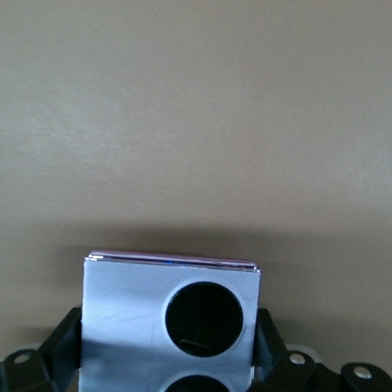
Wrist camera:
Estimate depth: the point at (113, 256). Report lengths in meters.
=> 0.129 meters
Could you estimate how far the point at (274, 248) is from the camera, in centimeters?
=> 16.9 centimeters
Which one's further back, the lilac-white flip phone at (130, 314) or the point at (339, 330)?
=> the point at (339, 330)
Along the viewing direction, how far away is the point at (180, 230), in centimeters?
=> 16.1 centimeters
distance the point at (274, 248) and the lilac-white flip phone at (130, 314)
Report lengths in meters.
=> 0.083 meters
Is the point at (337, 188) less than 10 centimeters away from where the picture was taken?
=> no
